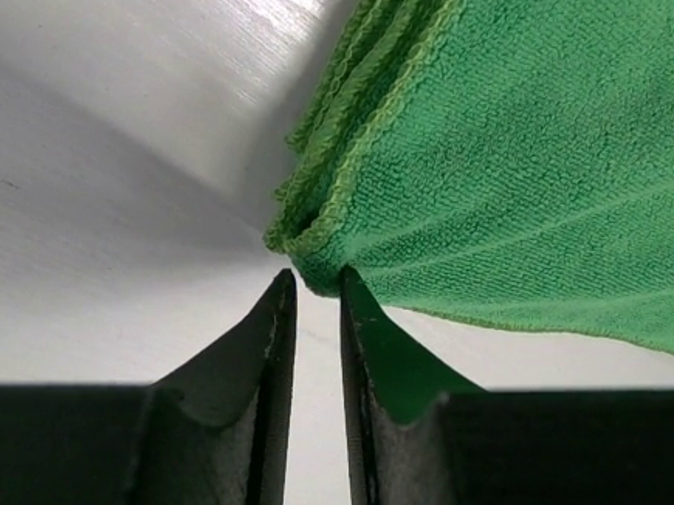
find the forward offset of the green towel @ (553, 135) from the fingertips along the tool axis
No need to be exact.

0.02 m

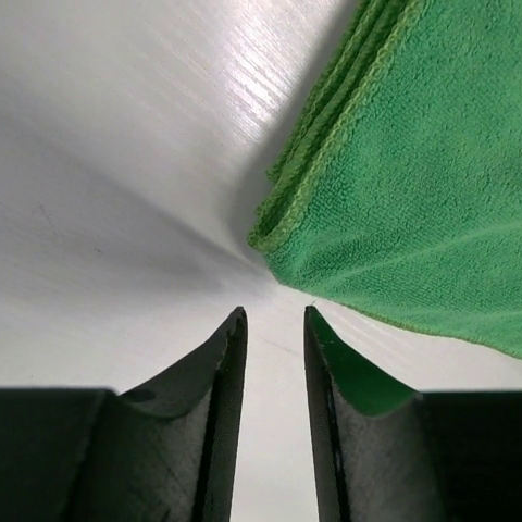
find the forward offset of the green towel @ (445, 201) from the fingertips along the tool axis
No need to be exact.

0.03 m

